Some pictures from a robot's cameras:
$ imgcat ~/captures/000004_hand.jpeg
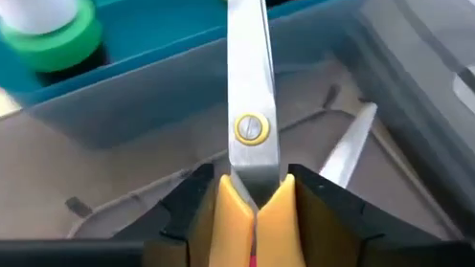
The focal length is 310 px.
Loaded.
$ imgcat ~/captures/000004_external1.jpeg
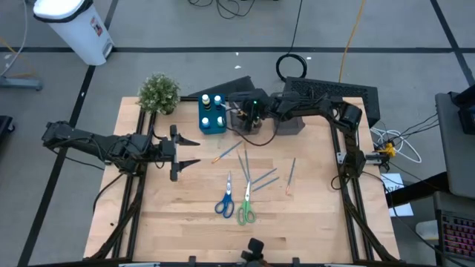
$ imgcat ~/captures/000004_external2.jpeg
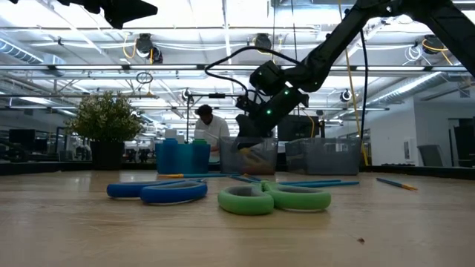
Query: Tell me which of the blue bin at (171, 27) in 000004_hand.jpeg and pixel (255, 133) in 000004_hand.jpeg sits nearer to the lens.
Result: Pixel (255, 133) in 000004_hand.jpeg is closer.
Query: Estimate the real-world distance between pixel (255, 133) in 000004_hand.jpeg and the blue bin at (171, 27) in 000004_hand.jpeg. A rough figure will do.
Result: Straight line: 14 centimeters.
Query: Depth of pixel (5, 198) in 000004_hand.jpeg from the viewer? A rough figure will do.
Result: Pixel (5, 198) in 000004_hand.jpeg sits about 14 centimeters away.
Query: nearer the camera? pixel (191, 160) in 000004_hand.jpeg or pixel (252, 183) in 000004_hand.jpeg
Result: I'd say pixel (252, 183) in 000004_hand.jpeg.
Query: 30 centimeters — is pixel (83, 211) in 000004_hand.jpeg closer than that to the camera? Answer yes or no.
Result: yes
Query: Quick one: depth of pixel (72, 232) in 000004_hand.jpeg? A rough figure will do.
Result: The camera is 14 centimeters from pixel (72, 232) in 000004_hand.jpeg.
